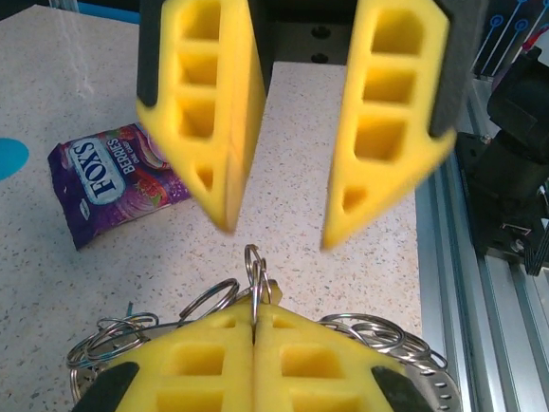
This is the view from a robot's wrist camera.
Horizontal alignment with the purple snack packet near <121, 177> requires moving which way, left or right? Left.
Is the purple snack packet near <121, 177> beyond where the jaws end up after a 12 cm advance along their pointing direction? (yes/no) Yes.
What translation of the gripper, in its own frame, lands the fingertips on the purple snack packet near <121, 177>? 12.7 cm left, then 7.5 cm down, then 24.8 cm forward.
